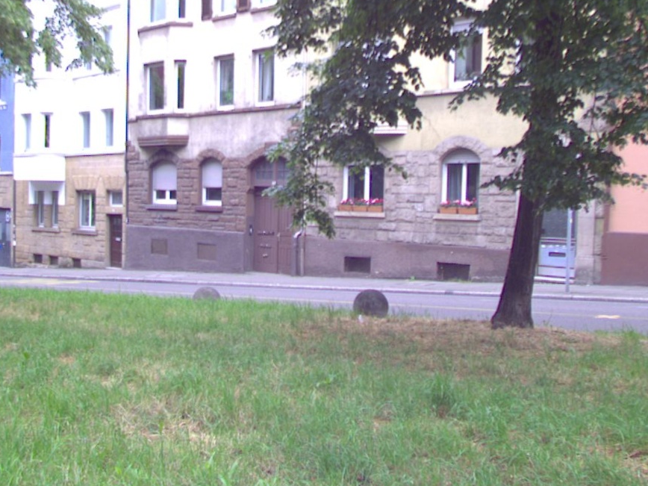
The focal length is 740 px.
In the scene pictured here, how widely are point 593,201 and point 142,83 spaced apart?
2274cm

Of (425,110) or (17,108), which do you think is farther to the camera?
(17,108)

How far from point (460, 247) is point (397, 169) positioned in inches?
437

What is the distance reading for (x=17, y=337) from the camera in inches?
333

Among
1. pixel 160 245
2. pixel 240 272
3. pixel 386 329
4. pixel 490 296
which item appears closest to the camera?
pixel 386 329

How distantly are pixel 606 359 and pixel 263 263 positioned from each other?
19.0 metres

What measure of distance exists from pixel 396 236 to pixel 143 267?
36.6ft

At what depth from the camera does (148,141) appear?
26727mm

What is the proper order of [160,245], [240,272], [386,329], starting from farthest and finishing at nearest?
[160,245] → [240,272] → [386,329]

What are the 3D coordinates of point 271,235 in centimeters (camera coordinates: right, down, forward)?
(-176, -23, 2441)

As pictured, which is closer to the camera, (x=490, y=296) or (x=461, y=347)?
(x=461, y=347)

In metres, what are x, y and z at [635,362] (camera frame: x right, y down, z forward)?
(2.43, 0.91, 6.07)

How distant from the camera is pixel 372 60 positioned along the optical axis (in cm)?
693

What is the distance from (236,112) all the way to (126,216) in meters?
7.00

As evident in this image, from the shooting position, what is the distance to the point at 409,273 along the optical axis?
2060 centimetres

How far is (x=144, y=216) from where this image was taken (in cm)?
2784

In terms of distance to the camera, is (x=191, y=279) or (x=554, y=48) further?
(x=191, y=279)

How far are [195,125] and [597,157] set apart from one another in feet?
67.0

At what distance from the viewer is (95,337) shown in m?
8.17

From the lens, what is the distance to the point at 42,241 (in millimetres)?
32230

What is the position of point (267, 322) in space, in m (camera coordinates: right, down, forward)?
(-0.69, 0.93, 8.90)

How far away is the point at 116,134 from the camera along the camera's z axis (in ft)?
94.2

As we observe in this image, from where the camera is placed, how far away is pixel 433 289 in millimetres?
17960
